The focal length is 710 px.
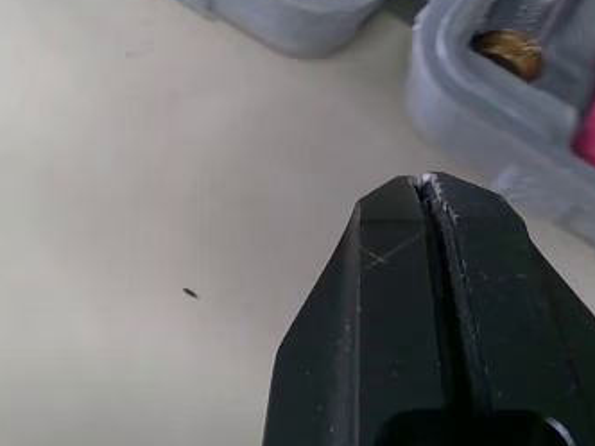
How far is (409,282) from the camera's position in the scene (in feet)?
0.223

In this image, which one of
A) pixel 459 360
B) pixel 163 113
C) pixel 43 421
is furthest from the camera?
pixel 163 113

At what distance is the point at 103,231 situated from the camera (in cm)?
11.8

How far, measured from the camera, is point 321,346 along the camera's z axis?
6.6 centimetres

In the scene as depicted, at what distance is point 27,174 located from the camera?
119 mm

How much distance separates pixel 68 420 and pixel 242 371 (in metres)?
0.025

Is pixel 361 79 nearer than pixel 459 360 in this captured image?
No

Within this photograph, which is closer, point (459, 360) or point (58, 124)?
point (459, 360)

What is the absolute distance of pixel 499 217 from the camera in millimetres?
78

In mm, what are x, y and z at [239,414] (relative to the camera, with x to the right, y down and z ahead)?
(-9, 28, 111)

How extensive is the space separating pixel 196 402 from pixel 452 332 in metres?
0.057

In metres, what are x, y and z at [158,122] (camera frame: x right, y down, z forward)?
(-0.024, -0.018, 0.126)

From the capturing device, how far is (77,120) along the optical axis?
124mm

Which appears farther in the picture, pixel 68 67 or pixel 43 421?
pixel 68 67

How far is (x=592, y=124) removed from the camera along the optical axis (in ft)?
0.418

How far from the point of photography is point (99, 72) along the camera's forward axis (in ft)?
0.419

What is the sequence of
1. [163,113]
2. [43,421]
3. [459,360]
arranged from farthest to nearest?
[163,113]
[43,421]
[459,360]

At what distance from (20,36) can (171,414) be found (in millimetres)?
71

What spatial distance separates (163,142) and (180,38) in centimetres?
2.2

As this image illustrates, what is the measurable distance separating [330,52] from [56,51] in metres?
0.050

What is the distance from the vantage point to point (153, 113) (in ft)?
0.415

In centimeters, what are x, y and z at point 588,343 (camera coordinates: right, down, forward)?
(2.6, 1.1, 6.4)

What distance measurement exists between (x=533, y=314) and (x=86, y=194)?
80mm
